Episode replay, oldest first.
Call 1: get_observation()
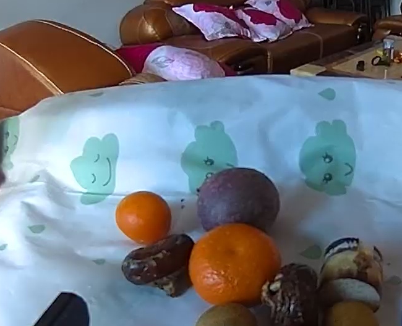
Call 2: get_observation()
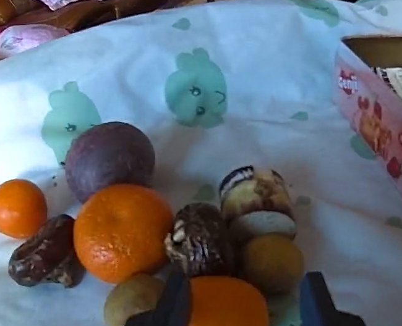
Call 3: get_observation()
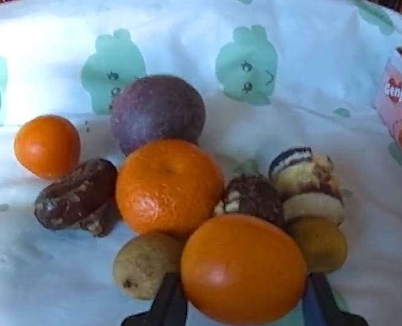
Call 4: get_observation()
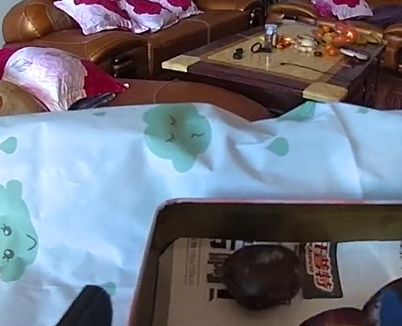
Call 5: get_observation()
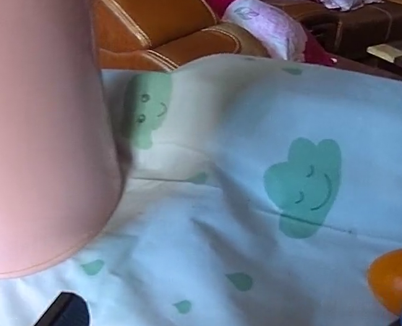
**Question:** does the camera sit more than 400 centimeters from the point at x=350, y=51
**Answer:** no

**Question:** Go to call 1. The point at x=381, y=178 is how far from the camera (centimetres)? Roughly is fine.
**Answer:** 27 centimeters

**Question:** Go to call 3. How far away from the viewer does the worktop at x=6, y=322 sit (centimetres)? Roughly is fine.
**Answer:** 13 centimeters

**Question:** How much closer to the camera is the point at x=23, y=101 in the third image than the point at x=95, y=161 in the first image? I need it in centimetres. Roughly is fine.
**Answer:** 7 centimeters

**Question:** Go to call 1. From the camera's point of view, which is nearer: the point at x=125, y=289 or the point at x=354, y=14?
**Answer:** the point at x=125, y=289

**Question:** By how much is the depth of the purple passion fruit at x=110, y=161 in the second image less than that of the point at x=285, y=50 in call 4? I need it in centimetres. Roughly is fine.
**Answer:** 160 centimeters

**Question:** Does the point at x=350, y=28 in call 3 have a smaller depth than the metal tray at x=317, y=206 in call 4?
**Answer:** no

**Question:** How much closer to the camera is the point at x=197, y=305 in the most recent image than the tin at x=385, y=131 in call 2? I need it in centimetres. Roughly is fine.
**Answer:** 3 centimeters

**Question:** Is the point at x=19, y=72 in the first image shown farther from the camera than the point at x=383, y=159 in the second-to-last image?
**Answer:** yes

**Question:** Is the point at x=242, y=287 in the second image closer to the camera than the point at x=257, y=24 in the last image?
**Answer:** yes

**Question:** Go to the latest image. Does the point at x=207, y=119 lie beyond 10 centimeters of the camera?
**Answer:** yes

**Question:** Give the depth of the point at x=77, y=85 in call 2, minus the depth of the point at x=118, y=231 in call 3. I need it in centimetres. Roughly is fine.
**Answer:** 9 centimeters

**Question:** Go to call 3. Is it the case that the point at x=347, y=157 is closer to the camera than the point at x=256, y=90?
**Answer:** yes

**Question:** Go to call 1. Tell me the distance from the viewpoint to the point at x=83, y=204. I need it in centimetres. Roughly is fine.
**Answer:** 29 centimeters

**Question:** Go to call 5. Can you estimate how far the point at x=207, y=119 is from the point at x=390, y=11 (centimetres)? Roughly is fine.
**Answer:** 289 centimeters

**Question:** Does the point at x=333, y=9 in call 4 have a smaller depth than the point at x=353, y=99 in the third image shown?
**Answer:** no

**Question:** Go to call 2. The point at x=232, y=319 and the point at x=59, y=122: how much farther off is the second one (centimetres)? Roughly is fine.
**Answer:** 14 centimeters

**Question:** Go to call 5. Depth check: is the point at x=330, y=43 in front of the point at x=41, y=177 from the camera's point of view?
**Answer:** no

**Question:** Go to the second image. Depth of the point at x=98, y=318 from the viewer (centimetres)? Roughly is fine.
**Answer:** 16 centimeters

